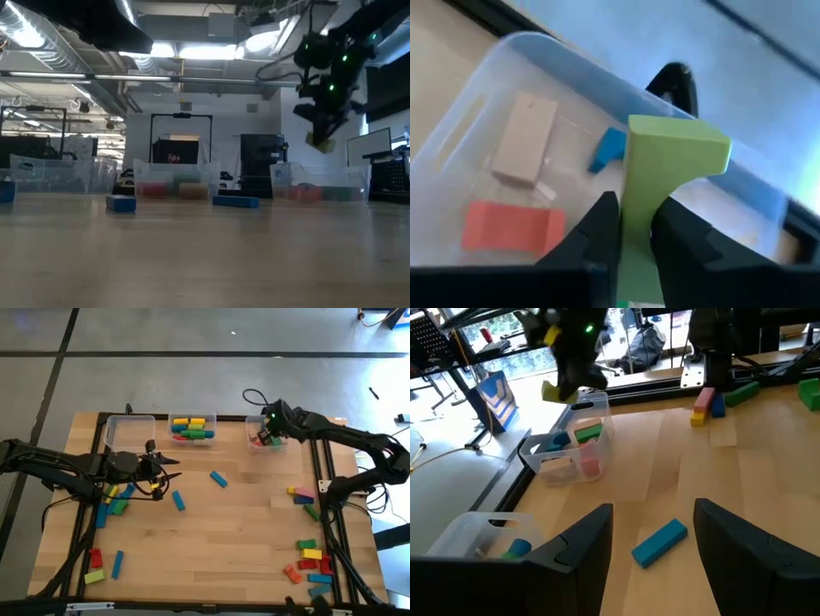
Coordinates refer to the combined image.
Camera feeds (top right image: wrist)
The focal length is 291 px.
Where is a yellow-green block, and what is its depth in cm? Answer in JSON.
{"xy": [673, 166], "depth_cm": 8.4}
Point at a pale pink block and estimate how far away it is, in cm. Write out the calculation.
Location: (524, 139)
Opposite edges: (512, 178), (537, 96)
Apparent span = sqrt((537 - 512)**2 + (178 - 96)**2) = 86 px
Actual span ~ 6.2 cm
Distance = focal length * actual span / apparent span = 291 * 6.2 / 86 = 21.0 cm
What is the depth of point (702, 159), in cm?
8.3
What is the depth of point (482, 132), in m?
0.226
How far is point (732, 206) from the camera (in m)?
0.255
